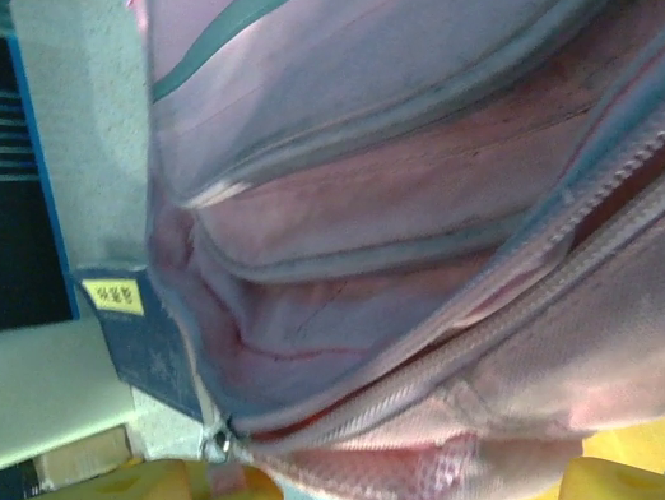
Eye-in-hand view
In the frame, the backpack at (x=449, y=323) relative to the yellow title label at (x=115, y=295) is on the right.
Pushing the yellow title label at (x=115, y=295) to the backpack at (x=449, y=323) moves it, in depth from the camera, closer
